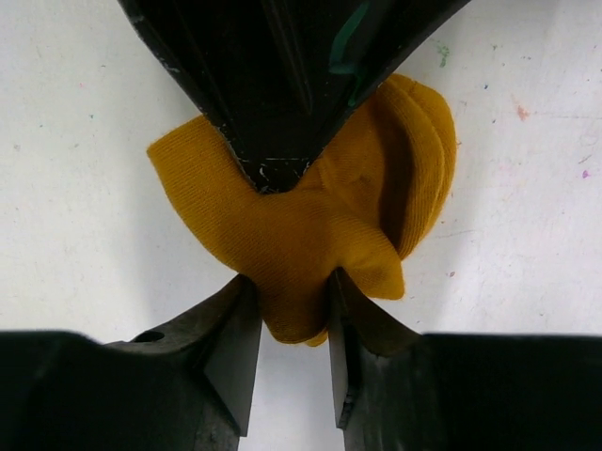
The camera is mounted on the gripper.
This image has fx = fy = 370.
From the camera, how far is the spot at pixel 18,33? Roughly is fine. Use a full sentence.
From where the picture was taken, the spot at pixel 18,33 is about 12 centimeters away.
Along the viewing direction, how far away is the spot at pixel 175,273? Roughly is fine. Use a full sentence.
The spot at pixel 175,273 has a depth from the camera of 16 centimeters.
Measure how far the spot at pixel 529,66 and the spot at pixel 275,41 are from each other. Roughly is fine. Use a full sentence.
distance from the spot at pixel 529,66 to the spot at pixel 275,41 is roughly 10 centimeters
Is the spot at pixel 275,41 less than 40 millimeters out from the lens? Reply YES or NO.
NO.
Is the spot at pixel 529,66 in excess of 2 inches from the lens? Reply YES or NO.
YES.
